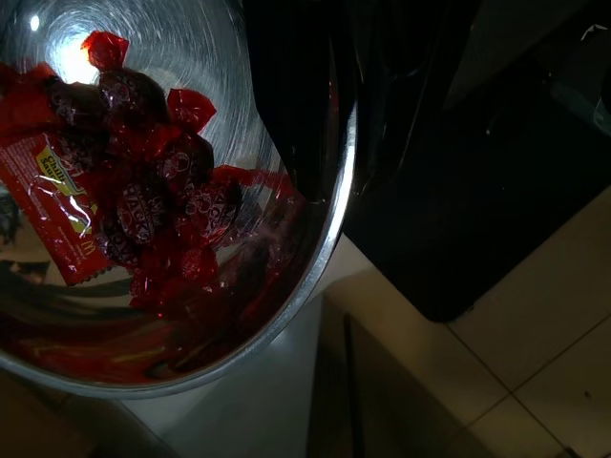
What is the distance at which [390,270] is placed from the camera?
840mm

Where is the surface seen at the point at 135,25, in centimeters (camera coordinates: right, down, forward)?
(-6.5, -7.6, 14.7)

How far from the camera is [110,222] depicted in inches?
5.75

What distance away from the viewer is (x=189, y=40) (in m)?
0.144

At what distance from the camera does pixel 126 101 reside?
14.0 cm

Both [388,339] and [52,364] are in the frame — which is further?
[388,339]

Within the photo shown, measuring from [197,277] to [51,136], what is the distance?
3.36 inches

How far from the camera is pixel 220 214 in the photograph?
0.142 metres

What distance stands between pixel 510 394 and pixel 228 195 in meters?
0.945

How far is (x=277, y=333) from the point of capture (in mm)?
112

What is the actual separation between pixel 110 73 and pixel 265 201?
7.3 centimetres

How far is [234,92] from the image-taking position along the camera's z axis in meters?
0.145

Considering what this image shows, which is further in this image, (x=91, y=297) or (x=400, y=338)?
(x=400, y=338)

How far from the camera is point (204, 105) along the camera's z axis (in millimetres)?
148

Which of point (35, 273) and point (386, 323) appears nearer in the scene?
point (35, 273)

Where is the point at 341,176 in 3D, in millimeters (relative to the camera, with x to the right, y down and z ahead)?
(8, -11, 86)

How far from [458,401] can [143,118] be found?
91.1 centimetres

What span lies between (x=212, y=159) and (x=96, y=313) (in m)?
0.082

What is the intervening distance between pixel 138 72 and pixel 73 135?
0.040 meters

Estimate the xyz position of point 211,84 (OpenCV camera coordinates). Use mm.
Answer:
(-36, -54, 148)

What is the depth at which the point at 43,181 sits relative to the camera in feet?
0.554
